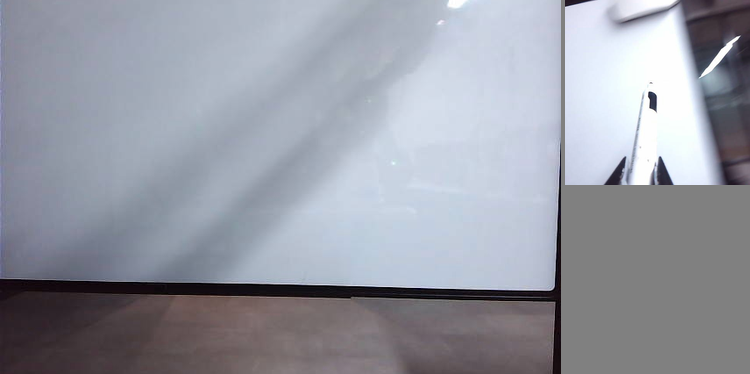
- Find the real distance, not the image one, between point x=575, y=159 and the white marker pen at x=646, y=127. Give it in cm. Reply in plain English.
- Straight-line distance, point x=575, y=159 to the white marker pen at x=646, y=127: 34.7 cm.
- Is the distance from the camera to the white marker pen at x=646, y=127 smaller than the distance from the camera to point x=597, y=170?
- yes
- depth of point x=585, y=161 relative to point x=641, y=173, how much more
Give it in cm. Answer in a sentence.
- The front-to-back separation from point x=641, y=173 back to point x=585, y=161 is 30.1 cm.
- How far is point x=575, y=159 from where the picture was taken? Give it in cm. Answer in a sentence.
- From the lens, point x=575, y=159 is about 39.2 cm away.
